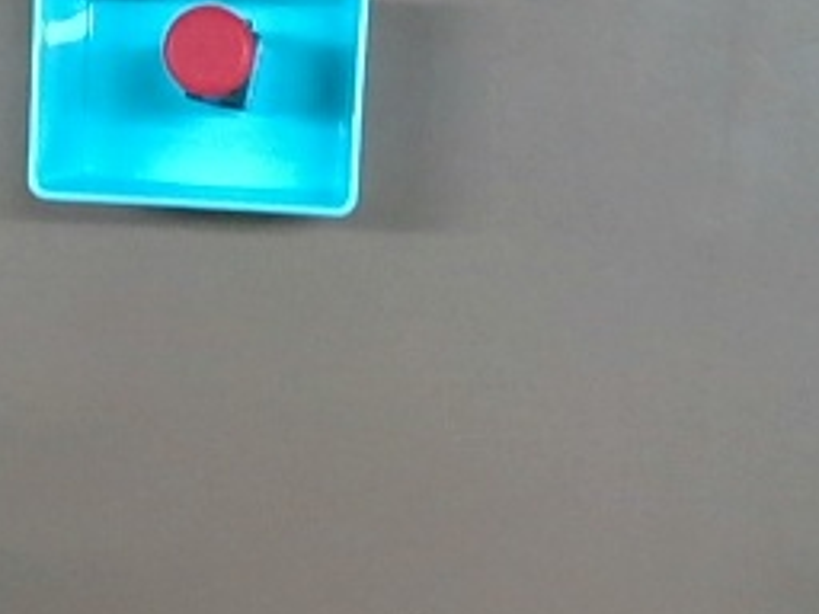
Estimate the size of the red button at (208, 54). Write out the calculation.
Actual size ≈ 3.7 cm
Endpoints: (195, 93), (224, 8)
Size in pixels = √((224 - 195)² + (93 - 8)²) = 90 px
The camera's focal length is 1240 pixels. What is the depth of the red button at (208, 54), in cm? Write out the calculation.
Depth = focal length · actual size / size in pixels = 1240 · 3.7 / 90 = 51.0 cm
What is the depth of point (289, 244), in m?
0.610
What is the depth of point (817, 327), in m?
0.614
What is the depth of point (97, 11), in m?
0.596
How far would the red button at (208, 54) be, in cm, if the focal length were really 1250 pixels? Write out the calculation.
Depth = focal length · actual size / size in pixels = 1250 · 3.7 / 90 = 51.4 cm
